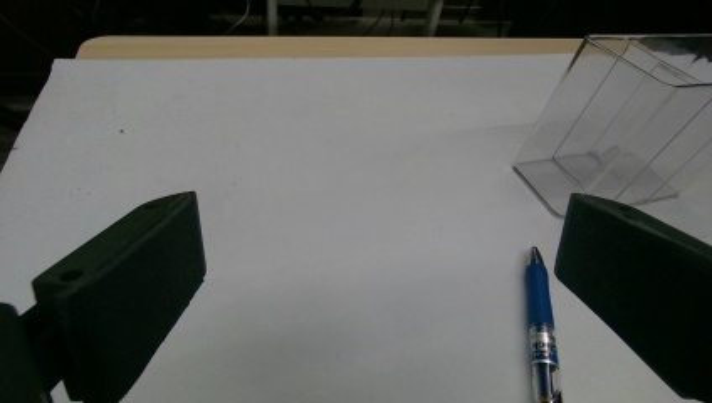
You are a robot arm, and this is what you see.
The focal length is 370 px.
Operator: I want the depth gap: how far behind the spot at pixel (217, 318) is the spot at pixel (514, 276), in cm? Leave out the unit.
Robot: 3.9
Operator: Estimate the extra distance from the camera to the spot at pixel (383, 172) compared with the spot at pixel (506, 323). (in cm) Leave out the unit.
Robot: 7.1
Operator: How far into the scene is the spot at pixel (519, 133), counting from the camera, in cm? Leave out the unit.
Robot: 32.0
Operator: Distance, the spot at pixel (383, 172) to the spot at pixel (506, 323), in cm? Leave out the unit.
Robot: 12.6
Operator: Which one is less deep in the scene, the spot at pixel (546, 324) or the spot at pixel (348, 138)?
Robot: spot at pixel (546, 324)
